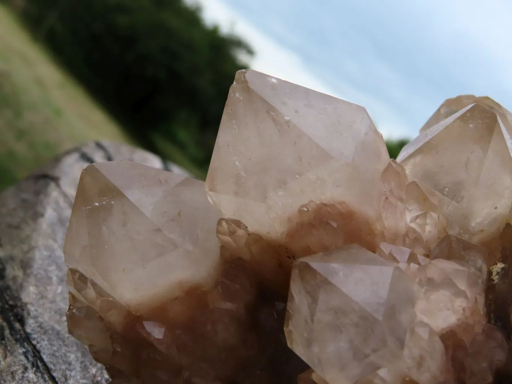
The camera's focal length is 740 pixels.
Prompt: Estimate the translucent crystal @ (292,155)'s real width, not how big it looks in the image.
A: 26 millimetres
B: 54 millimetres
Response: A

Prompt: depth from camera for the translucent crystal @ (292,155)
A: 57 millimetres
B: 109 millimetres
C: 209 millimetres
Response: B

